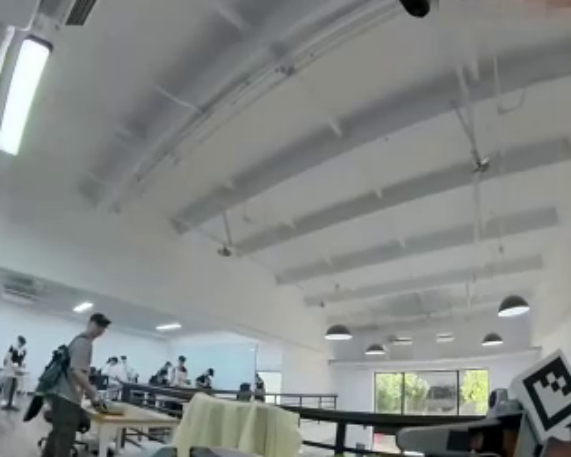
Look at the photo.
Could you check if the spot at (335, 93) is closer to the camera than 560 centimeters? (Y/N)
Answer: Y
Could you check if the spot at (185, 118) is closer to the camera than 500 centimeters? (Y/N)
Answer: Y
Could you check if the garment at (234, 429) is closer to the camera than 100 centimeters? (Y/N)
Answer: Y
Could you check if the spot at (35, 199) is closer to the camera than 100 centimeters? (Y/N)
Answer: N
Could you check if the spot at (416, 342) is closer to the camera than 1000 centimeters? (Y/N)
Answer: Y
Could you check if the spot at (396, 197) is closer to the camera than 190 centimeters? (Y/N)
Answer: N
